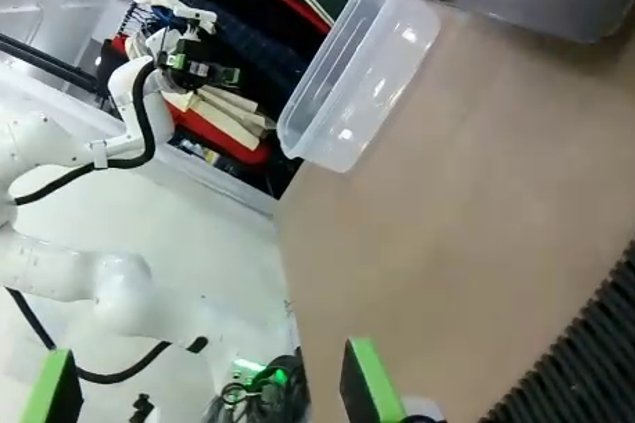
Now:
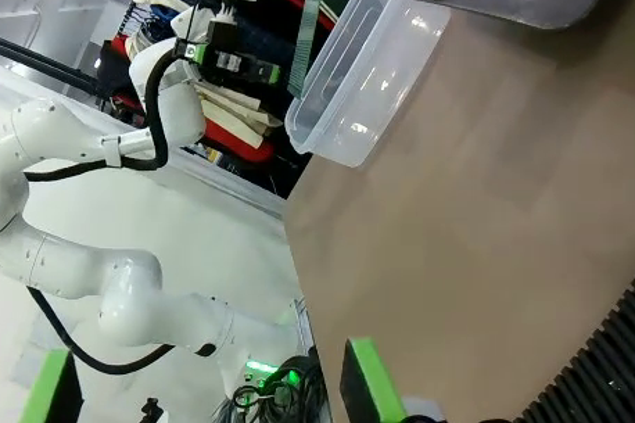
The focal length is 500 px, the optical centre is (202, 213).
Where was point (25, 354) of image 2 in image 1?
[21, 349]
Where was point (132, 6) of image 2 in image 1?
[133, 6]
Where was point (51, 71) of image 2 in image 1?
[52, 68]
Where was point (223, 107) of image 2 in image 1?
[221, 109]
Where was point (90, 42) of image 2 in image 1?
[92, 39]
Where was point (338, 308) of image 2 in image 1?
[323, 308]
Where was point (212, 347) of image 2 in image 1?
[204, 341]
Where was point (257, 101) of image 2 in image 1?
[254, 104]
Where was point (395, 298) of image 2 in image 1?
[377, 300]
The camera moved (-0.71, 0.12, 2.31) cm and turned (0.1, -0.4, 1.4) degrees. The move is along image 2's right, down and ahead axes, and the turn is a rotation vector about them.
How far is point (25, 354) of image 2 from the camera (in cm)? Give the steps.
In image 1: (21, 349)
Lens distortion: too large to triangulate
Estimated depth ≈ 231.6 cm
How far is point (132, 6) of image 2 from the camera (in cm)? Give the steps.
In image 1: (133, 6)
Lens distortion: too large to triangulate
Estimated depth ≈ 198.2 cm
